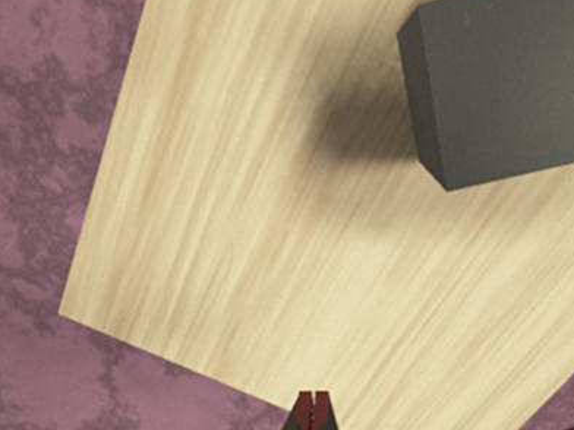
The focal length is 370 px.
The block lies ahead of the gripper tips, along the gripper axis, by 0.022 metres.
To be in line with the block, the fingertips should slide 0.067 metres to the right.
